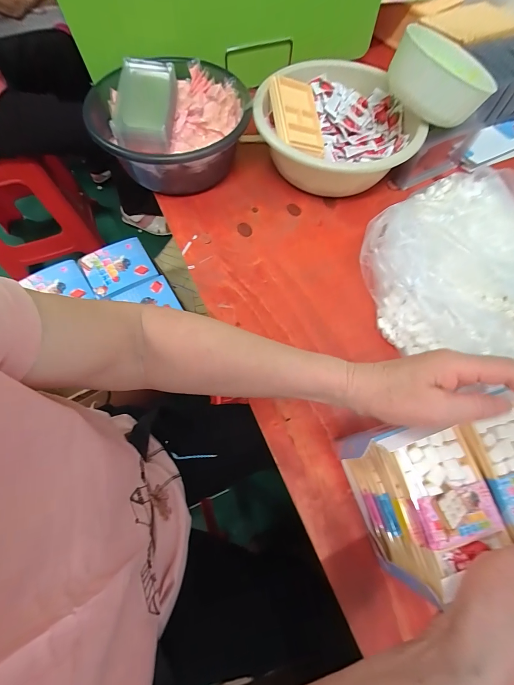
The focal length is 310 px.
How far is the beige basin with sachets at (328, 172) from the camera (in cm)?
55.5
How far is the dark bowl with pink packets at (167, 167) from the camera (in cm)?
53.2
